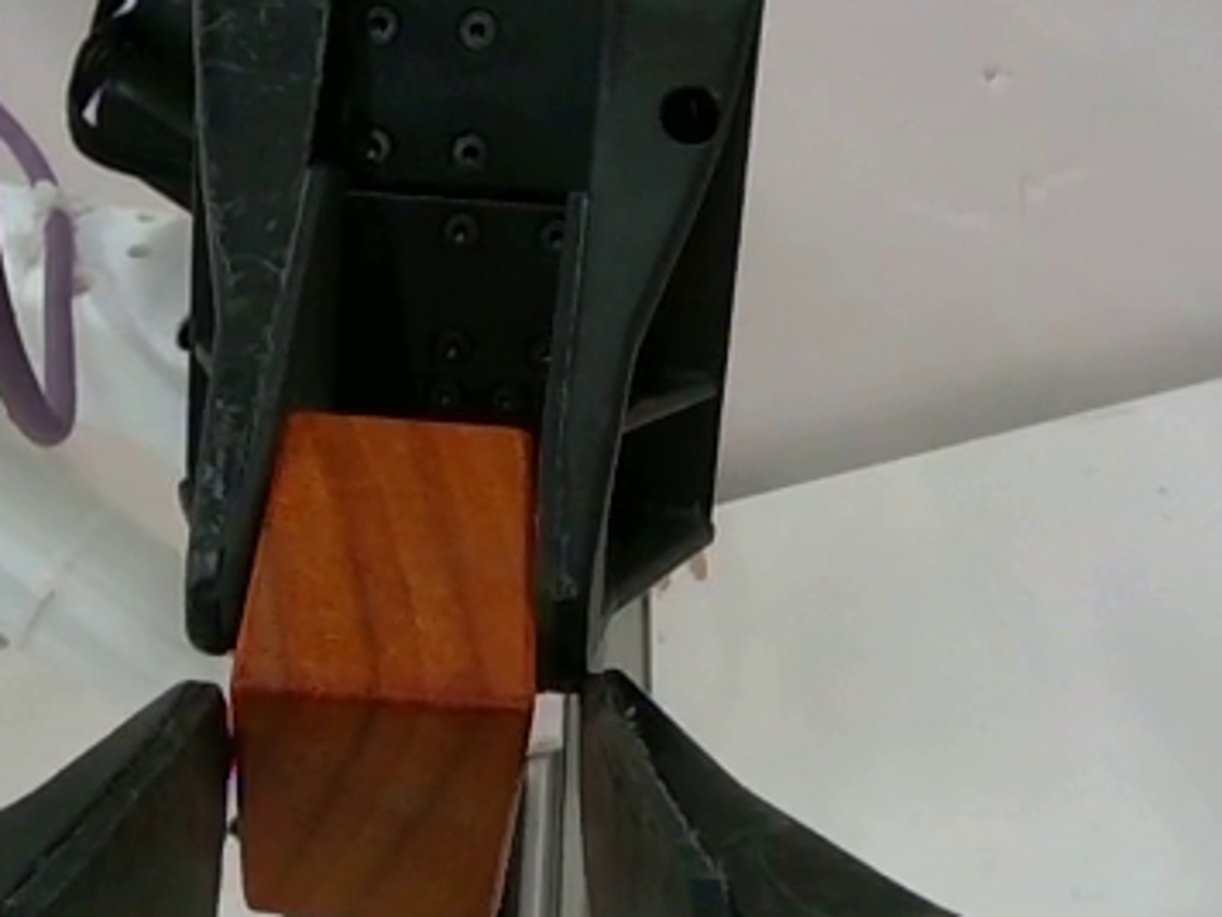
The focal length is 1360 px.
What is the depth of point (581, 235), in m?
0.169
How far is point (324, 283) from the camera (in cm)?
18.7
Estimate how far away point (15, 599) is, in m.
0.459
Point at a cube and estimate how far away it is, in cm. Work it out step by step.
Pixel: (389, 671)
Endpoints: (236, 658), (534, 682)
Size in the image = sqrt((534 - 236)^2 + (682 - 658)^2) = 299 px
Actual size ≈ 3.0 cm
Depth = focal length * actual size / size in the image = 1360 * 3.0 / 299 = 13.6 cm
